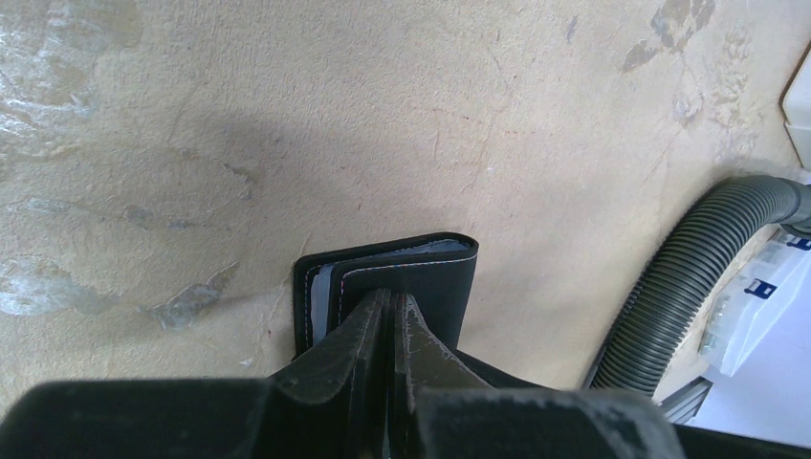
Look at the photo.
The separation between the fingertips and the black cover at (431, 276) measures 1 inch.
